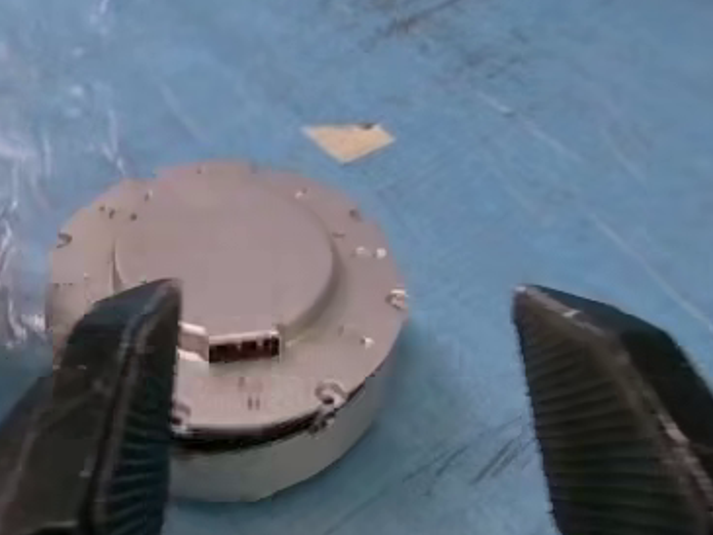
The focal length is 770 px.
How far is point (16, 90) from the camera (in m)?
0.339
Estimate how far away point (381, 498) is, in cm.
19.7
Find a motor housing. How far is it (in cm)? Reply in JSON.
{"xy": [227, 321], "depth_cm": 17.9}
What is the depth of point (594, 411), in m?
0.081
